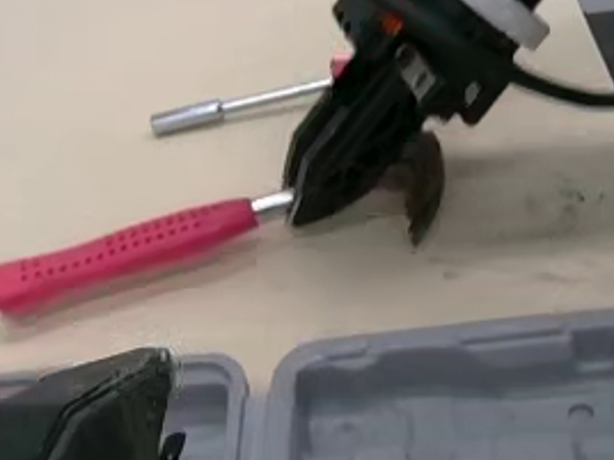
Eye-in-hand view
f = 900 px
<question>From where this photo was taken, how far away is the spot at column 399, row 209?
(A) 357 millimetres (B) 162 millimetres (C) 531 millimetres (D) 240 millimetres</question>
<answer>A</answer>
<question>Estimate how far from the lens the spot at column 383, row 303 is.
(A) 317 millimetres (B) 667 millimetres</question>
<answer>A</answer>
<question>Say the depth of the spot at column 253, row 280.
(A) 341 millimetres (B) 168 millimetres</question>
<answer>A</answer>
